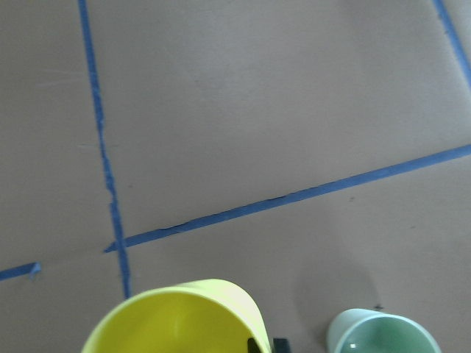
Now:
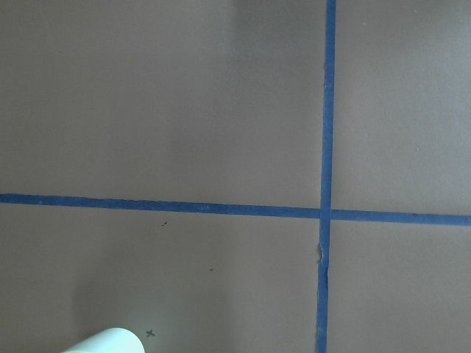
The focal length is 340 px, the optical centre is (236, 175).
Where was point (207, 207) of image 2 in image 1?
[386, 171]
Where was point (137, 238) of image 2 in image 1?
[331, 221]
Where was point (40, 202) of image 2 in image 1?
[226, 216]
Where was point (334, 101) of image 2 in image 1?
[461, 43]
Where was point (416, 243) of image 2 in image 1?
out of view
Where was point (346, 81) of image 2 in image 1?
[464, 24]
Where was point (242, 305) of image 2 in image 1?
[456, 251]
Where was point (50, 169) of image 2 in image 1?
[225, 183]
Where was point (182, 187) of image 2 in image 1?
[355, 161]
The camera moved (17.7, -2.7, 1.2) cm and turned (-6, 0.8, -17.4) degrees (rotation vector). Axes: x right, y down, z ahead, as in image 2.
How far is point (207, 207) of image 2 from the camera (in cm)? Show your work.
In image 1: (386, 171)
Lens distortion: small
With the camera's turn undone = (386, 171) rotated by (6, -0.8, 17.4) degrees = (380, 180)
Shift in x = 380 - 207 = 173 px
Pixels from centre = 380 - 236 = 144 px
Depth = (focal length * move right - pixels from centre * move ahead) / shift = (340 * 17.7 - 144 * 1.2) / 173 = (6018 - 172.8) / 173 = 5845.2 / 173 = 33.8 cm
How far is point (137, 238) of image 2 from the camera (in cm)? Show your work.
In image 1: (331, 221)
Lens distortion: small
With the camera's turn undone = (331, 221) rotated by (6, -0.8, 17.4) degrees = (312, 211)
Shift in x = 312 - 137 = 175 px
Pixels from centre = 312 - 236 = 76 px
Depth = (focal length * move right - pixels from centre * move ahead) / shift = (340 * 17.7 - 76 * 1.2) / 175 = (6018 - 91.2) / 175 = 5926.8 / 175 = 33.9 cm
